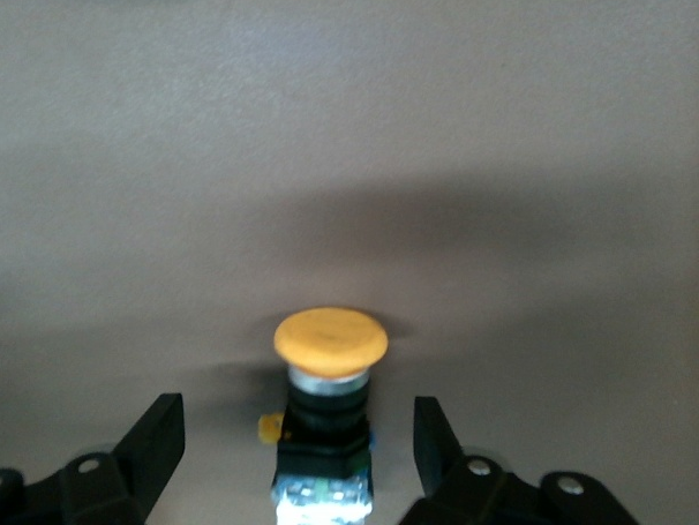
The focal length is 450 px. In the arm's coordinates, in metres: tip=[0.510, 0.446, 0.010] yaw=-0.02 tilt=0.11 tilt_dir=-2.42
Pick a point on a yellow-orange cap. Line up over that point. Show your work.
Yellow-orange cap: pixel (330, 343)
Where the gripper would land: (303, 412)
Offset right in the picture: about 0.011 m
Offset up in the picture: about 0.031 m
Picture right, in the arm's axes = (cos(yaw), sin(yaw)) = (cos(-0.02), sin(-0.02)) = (1.000, -0.020)
Picture up, in the arm's axes = (-sin(yaw), cos(yaw)) = (0.020, 1.000)
Move = offset right * picture right + offset up * picture up = 0.011 * (1.000, -0.020) + 0.031 * (0.020, 1.000) = (0.012, 0.031) m
Goal = tip + move = (0.510, 0.446) + (0.012, 0.031) = (0.522, 0.477) m
Distance to move = sqrt(0.012^2 + 0.031^2) = 0.033 m
Already lined up (within 0.02 m)? 0.033 >= 0.02, so no
